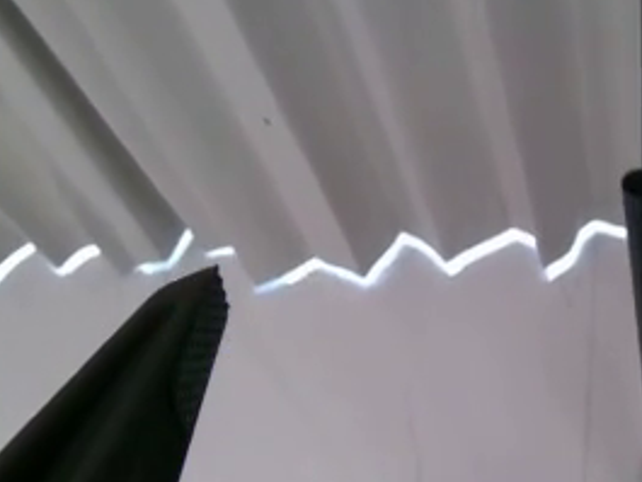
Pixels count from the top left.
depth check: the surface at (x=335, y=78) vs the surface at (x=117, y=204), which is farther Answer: the surface at (x=117, y=204)
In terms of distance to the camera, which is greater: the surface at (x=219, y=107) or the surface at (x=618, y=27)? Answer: the surface at (x=219, y=107)
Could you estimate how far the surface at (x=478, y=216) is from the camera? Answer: 1.38 m
